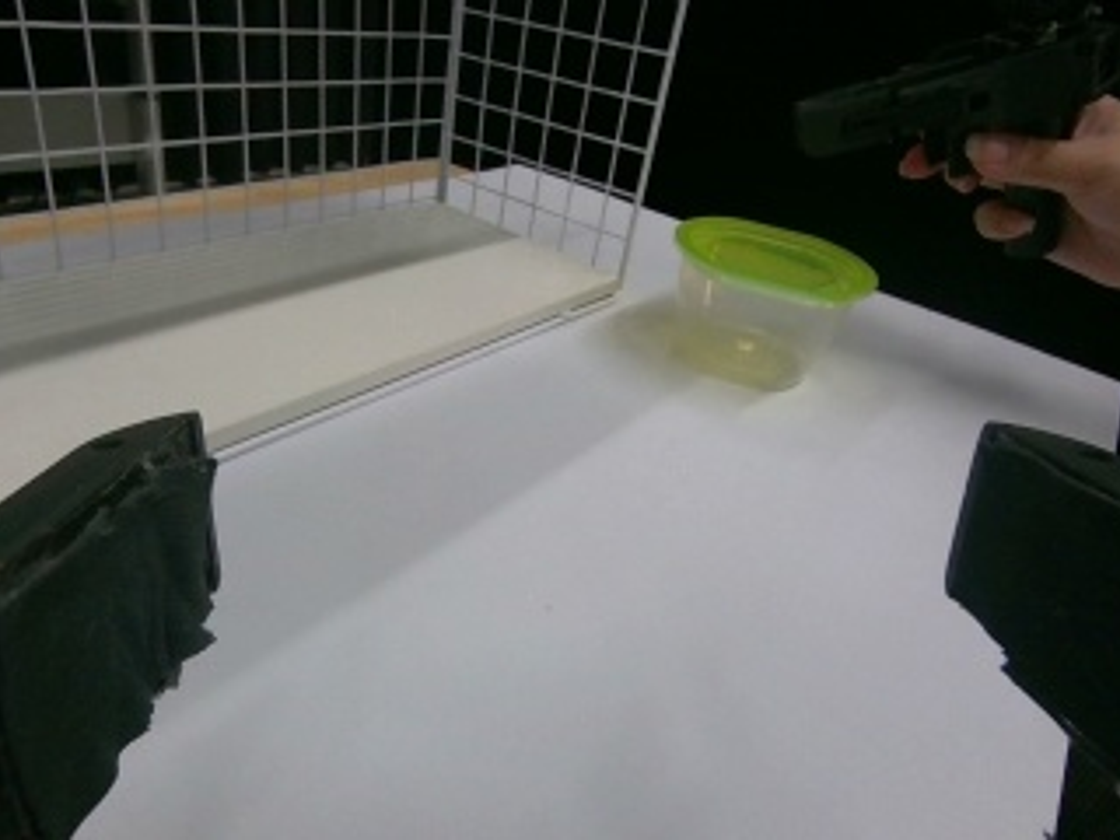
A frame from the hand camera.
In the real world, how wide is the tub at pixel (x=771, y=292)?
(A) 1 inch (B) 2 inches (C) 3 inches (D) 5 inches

C

